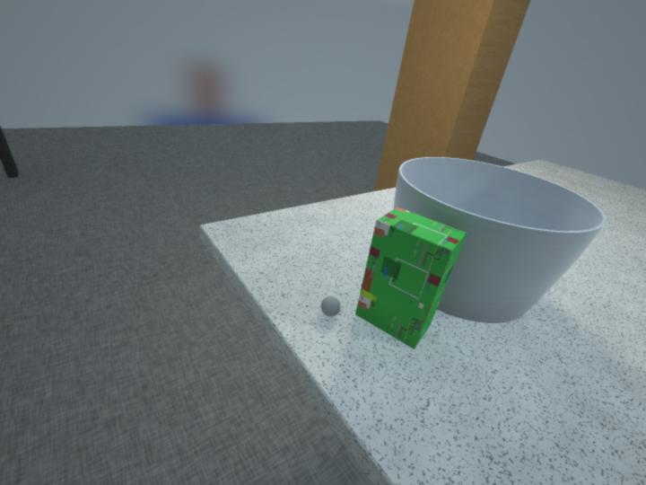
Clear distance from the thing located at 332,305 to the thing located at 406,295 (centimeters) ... 2.1
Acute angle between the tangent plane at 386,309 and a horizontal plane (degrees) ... 90
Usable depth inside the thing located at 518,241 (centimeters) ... 14.9
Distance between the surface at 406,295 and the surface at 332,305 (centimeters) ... 9.1
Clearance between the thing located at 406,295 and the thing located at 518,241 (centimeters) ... 1.7
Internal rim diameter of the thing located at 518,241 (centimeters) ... 25.0
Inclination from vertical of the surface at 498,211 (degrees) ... 8
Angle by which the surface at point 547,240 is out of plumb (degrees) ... 3
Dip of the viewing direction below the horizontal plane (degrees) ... 31
